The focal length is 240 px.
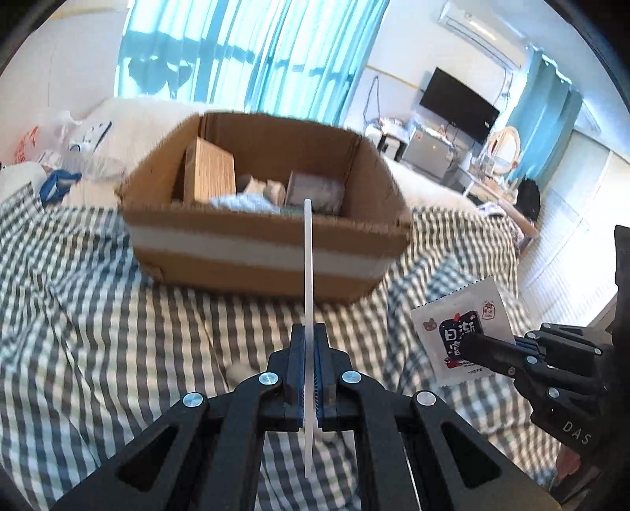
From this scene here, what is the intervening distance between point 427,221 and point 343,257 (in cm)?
27.6

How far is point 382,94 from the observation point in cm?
156.9

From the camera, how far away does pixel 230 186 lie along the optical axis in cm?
29.8

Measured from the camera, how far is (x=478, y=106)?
4.330 feet

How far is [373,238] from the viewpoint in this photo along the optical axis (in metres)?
0.196

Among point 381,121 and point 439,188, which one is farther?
point 381,121

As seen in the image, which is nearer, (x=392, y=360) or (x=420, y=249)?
(x=392, y=360)

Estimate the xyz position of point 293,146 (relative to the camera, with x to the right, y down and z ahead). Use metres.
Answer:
(-0.019, -0.189, 0.337)

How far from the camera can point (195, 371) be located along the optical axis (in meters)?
0.192

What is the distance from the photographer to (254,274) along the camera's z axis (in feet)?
0.745

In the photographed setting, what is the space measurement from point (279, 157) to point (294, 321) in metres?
0.250

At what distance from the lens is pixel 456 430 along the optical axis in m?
0.047

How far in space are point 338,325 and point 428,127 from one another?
2010 mm

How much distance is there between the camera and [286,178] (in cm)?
38.0

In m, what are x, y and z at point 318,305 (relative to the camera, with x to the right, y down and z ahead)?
(0.015, 0.045, 0.297)

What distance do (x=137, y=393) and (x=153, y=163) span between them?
21.8 centimetres

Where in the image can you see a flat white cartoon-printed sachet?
(463, 326)

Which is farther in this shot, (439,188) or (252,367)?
(439,188)
